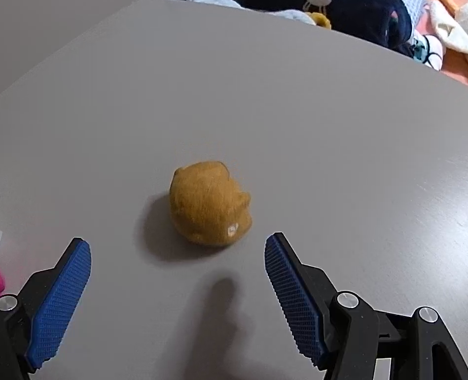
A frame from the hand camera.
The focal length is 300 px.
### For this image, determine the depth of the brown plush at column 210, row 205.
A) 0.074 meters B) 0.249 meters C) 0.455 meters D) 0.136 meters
D

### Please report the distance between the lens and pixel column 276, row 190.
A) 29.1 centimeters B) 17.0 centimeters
B

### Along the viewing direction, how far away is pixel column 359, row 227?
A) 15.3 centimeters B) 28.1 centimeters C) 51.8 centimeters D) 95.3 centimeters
A

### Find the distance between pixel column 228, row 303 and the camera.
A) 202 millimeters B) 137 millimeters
B

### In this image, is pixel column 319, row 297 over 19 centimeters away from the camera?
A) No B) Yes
A

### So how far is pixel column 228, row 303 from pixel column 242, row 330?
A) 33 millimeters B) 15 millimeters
B

